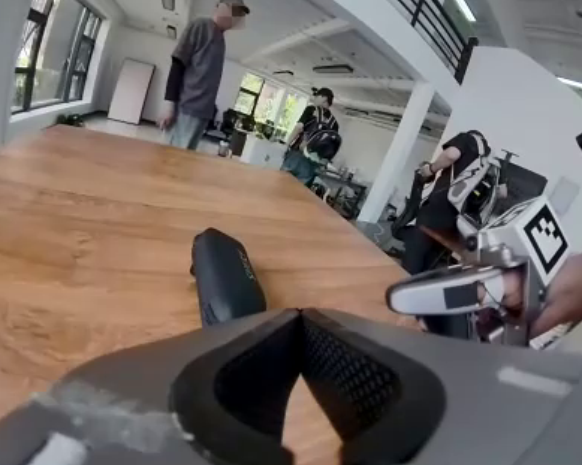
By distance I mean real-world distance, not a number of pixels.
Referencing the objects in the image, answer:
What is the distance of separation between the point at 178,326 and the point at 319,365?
0.17m

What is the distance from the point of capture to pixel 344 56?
293.7 cm

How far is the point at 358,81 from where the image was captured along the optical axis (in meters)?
3.53

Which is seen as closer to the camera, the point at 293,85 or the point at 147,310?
the point at 147,310

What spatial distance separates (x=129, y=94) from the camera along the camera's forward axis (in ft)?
13.40

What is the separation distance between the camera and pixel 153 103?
4531mm

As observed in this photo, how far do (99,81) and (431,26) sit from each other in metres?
6.55

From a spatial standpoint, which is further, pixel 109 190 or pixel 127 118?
pixel 127 118

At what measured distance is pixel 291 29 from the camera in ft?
8.74

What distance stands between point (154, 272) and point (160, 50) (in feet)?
20.84

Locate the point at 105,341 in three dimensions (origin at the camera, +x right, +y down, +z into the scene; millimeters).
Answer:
(-158, 100, 159)

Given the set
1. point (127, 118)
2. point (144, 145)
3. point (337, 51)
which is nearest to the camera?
point (144, 145)

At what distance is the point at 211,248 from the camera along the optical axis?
0.816 ft

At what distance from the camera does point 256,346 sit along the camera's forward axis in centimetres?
7.9

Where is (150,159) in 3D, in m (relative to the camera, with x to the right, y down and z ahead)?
(-0.400, -0.195, 0.556)

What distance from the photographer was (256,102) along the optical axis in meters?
4.62

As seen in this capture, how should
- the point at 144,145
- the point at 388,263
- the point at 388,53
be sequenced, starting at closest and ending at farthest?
the point at 388,263
the point at 144,145
the point at 388,53

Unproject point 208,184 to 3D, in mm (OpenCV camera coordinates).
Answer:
(-211, -118, 549)

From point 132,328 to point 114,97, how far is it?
6483 mm

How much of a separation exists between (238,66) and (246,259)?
19.278ft

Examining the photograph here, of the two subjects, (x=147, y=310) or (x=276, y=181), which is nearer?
(x=147, y=310)

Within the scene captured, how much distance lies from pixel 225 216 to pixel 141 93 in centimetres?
602.6

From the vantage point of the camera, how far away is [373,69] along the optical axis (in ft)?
10.04
